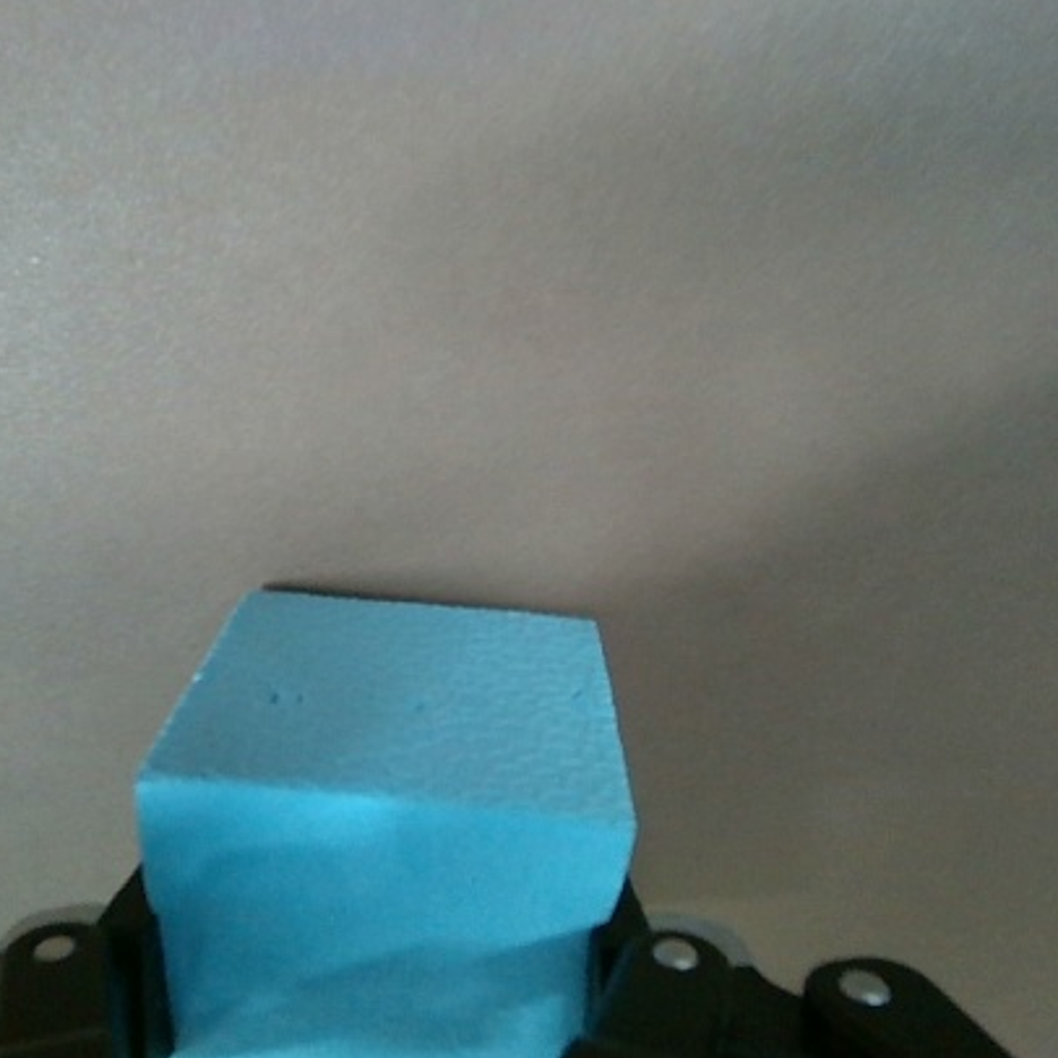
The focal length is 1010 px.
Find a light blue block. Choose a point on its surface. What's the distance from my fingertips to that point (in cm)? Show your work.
Where the fingertips would meet: at (390, 890), depth ≈ 16.4 cm
Light blue block: at (384, 796), depth ≈ 12.2 cm
Ahead = object depth - fingertip depth = 12.2 - 16.4 = -4.2 cm
Right of the fingertips ≈ 0.2 cm
Down from the fingertips ≈ -2.8 cm
Straight-line distance = √(ahead² + right² + down²) = √((-4.2)² + 0.2² + (-2.8)²) = 5.1 cm
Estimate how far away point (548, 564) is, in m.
0.17
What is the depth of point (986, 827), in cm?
18.0
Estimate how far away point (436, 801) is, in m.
0.12
